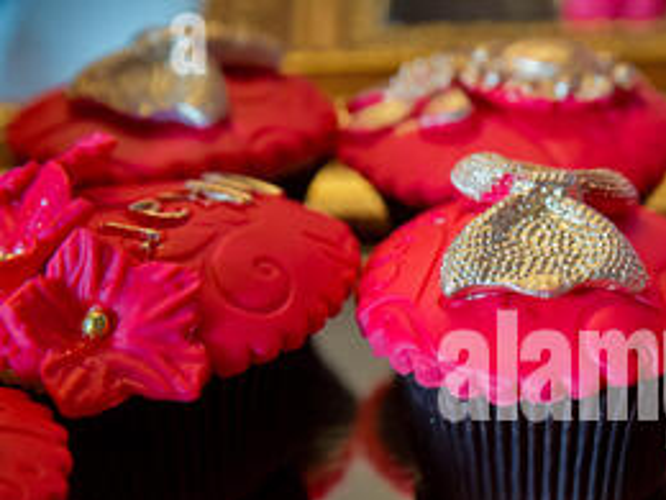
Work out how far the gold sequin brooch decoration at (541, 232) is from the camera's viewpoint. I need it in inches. 16.4 inches
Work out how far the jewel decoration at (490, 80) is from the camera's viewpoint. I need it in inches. 19.0 inches
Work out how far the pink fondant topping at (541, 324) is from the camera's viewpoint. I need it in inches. 16.1 inches
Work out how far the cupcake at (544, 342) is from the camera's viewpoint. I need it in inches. 16.0 inches
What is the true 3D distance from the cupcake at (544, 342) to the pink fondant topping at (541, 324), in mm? 4 millimeters
